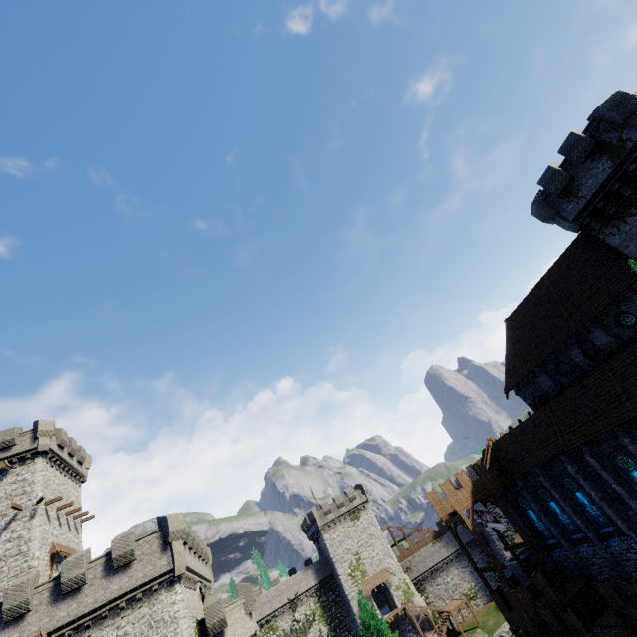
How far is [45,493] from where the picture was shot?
1188 inches

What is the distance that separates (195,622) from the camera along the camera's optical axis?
24.0 m

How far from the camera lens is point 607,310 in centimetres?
2236

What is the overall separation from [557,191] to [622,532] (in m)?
24.3

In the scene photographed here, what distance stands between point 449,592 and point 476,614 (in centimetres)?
414

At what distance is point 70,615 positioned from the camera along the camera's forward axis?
802 inches

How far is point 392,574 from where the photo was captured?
164ft

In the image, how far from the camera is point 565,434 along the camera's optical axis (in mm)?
24141

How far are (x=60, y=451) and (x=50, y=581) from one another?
54.2 feet

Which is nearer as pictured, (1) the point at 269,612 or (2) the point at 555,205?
(2) the point at 555,205

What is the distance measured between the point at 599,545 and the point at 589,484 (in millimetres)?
4921

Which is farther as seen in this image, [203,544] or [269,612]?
[269,612]

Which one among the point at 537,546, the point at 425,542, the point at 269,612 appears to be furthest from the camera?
the point at 425,542

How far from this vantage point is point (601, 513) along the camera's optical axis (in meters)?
23.2

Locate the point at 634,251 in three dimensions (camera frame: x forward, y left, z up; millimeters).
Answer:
(20344, -20185, 4291)

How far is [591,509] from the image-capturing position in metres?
23.8

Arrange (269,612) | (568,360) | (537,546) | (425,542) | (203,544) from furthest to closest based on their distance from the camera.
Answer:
(425,542) > (269,612) > (203,544) > (537,546) > (568,360)

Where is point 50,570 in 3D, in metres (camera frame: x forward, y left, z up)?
(27.56, 23.21, -21.83)

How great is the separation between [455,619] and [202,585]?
3709cm

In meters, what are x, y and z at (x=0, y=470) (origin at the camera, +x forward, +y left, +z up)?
(29.84, 29.80, -14.22)

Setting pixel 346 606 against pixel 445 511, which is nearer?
pixel 445 511

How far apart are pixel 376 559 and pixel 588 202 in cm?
5642

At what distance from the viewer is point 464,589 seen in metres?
51.2
